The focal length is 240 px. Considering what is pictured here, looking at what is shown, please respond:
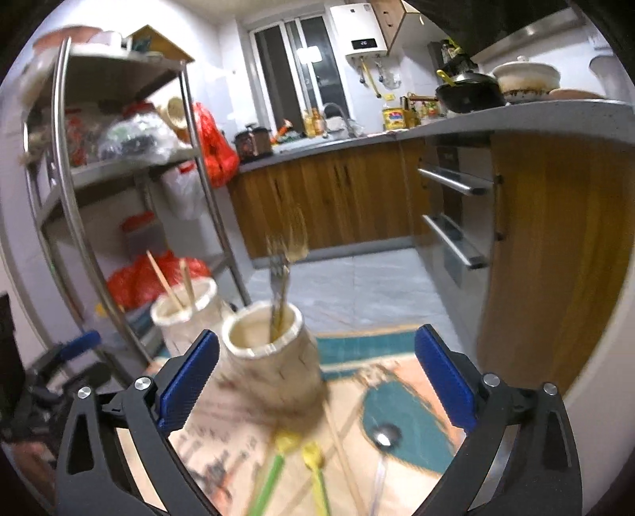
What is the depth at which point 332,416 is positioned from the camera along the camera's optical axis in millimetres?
214

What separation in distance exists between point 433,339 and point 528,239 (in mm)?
417

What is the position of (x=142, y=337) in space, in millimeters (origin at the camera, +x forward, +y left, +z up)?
(475, 439, -190)

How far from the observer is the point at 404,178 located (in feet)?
4.592

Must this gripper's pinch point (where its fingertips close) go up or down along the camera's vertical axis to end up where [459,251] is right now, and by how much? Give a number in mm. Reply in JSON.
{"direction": "up", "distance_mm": 69}

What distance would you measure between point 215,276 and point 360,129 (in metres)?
1.553

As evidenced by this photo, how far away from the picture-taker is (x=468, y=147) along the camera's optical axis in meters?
0.496

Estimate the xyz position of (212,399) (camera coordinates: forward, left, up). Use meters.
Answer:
(0.252, 0.133, -0.173)

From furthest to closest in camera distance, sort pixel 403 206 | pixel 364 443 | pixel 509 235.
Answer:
pixel 403 206 → pixel 509 235 → pixel 364 443

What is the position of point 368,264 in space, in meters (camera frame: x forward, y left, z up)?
(1.551, -0.320, -0.017)

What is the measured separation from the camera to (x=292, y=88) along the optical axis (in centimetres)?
175.2

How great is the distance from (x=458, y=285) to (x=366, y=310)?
1.624 feet

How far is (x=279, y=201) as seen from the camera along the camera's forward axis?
1.576 metres

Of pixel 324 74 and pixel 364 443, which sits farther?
pixel 324 74

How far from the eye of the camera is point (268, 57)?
5.292 ft

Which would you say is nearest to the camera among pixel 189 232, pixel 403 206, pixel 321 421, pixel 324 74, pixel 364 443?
pixel 364 443

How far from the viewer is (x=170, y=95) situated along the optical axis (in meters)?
0.946

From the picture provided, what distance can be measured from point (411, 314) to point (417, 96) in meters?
1.081

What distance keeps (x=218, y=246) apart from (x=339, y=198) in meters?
0.810

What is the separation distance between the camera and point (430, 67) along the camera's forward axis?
4.004ft

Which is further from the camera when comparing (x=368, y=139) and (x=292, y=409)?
(x=368, y=139)

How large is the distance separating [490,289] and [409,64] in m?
1.687

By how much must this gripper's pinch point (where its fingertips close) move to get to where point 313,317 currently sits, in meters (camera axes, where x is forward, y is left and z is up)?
(1.070, 0.023, -0.242)

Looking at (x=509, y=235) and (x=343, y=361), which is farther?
(x=509, y=235)

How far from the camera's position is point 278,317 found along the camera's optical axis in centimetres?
24.4

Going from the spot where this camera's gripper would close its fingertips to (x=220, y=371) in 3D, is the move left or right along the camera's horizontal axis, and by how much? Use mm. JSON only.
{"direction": "left", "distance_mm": 100}

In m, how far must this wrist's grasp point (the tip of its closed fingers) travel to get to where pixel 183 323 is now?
0.145
